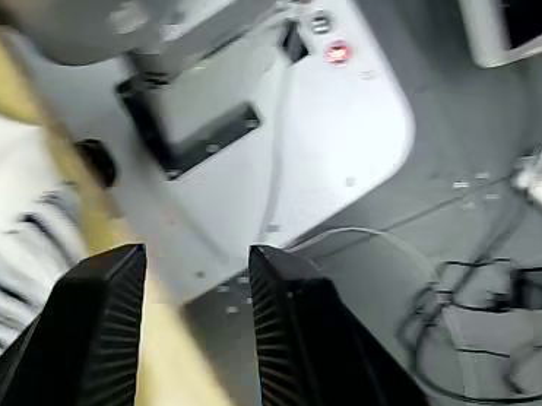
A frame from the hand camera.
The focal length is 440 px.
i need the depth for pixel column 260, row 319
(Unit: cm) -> Approximately 8.5 centimeters.
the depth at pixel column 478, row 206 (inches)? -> Approximately 36.1 inches.
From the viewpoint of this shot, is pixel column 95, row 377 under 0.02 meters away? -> No.
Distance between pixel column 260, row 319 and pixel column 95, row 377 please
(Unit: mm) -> Approximately 34 millimeters.
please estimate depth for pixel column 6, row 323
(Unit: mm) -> Approximately 137 millimeters.
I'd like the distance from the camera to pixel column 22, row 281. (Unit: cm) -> Approximately 13.9 centimeters.
